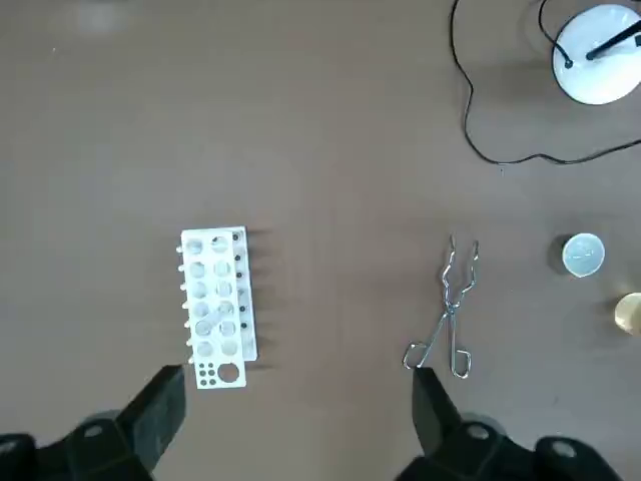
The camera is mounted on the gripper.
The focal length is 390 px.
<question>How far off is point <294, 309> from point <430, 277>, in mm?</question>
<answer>about 224 mm</answer>
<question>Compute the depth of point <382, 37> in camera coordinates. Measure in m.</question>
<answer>about 0.58 m</answer>
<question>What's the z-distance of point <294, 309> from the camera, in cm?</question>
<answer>about 63 cm</answer>
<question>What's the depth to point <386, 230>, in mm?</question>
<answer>about 617 mm</answer>
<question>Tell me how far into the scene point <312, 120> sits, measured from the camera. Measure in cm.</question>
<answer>about 60 cm</answer>
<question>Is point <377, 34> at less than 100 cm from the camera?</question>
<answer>yes</answer>
